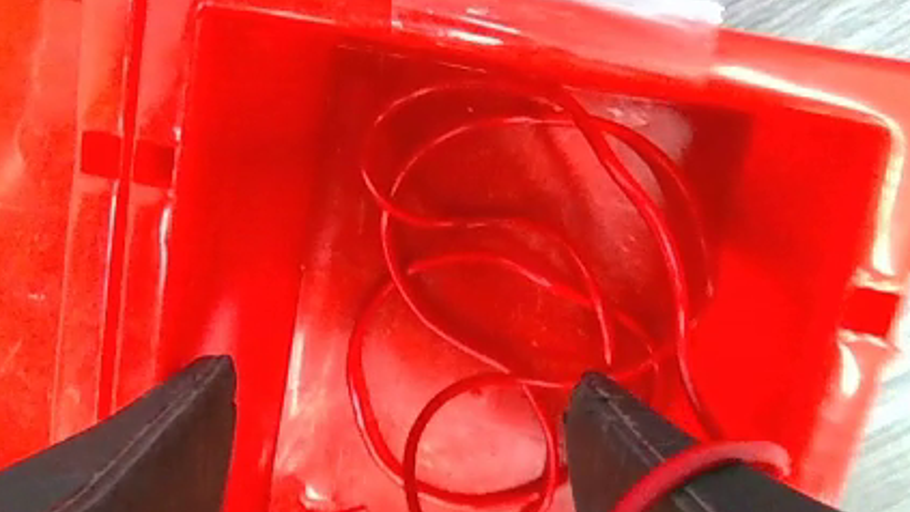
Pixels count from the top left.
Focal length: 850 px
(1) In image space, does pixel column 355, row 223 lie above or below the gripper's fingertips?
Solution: Above.
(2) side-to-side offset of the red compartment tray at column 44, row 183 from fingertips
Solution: Left 3.7 in.
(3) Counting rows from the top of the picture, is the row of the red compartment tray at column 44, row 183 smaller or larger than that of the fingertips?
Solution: Smaller.
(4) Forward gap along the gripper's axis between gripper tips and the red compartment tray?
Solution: Approx. 3.1 in.
